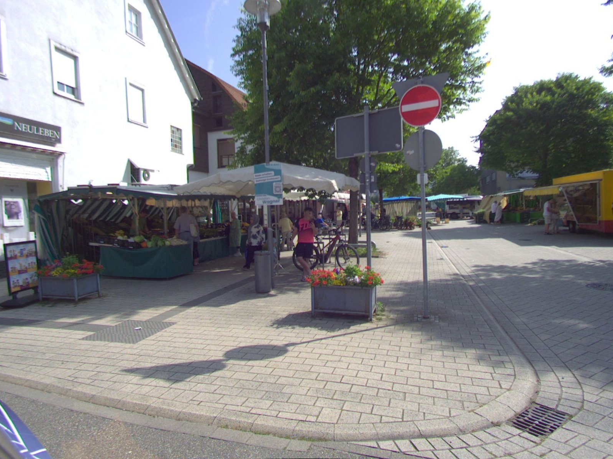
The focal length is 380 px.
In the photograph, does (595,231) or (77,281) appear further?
(595,231)

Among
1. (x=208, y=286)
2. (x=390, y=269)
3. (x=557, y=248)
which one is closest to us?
(x=208, y=286)

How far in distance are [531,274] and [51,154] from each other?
13.5 meters

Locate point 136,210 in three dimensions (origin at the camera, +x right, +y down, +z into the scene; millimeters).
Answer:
(-5019, -535, 11351)

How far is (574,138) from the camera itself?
900 inches

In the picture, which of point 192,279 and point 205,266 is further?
point 205,266

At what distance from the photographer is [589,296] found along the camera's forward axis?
21.3ft

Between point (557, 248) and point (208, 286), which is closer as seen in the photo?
point (208, 286)

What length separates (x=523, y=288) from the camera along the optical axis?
291 inches

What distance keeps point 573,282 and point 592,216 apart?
407 inches

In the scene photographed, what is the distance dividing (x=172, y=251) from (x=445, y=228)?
24187 millimetres

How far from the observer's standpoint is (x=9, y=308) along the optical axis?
7003mm

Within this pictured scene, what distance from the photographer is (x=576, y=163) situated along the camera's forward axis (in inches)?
929

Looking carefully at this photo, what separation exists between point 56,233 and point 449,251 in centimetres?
1301

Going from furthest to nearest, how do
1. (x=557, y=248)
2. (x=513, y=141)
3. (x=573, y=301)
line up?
(x=513, y=141) > (x=557, y=248) > (x=573, y=301)

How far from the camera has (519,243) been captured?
15846 mm

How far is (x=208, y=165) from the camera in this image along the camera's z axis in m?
22.9

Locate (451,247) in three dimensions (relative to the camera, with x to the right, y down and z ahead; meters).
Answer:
(6.00, 0.74, 15.73)

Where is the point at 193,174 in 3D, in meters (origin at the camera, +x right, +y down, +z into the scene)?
(-6.44, -3.04, 21.89)

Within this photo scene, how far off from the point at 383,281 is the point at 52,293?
6161 millimetres

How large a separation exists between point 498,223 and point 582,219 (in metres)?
12.6

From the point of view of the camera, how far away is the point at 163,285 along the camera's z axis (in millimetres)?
8590

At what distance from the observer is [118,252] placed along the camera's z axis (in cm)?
945
